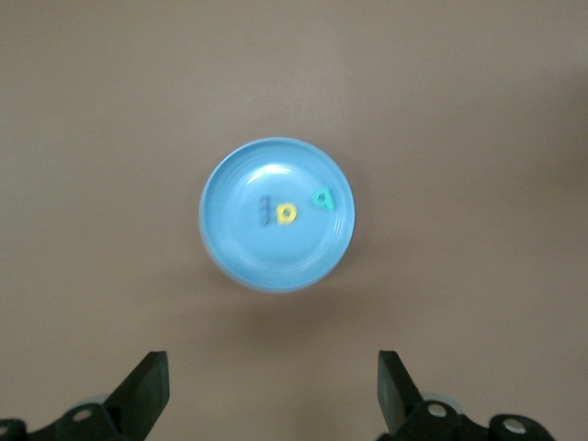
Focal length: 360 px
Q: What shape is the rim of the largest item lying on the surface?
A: Its rim is round.
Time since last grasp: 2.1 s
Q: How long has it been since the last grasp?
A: 2.1 s
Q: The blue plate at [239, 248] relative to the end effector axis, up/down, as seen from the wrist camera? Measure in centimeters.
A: up: 0.2 centimetres
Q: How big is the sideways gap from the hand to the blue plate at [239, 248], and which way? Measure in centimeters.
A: left: 6.8 centimetres
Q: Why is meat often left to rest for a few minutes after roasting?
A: Resting helps the meat hold on to its juices when it is cut.
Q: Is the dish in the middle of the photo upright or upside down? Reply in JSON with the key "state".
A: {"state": "upright"}
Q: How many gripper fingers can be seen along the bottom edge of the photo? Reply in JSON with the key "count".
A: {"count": 2}
